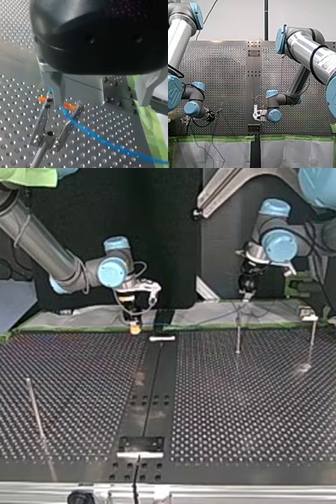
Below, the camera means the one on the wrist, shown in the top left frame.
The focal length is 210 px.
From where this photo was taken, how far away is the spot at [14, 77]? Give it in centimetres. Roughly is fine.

Its depth is about 42 cm.

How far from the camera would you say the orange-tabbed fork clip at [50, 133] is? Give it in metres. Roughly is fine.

0.20 m from the camera.

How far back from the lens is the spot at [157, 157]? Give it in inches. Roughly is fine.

16 in.

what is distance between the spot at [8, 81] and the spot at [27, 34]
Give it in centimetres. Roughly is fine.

About 21 cm.

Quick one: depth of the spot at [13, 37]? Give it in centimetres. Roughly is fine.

It's about 54 cm away.

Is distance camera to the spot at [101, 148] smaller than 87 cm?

yes

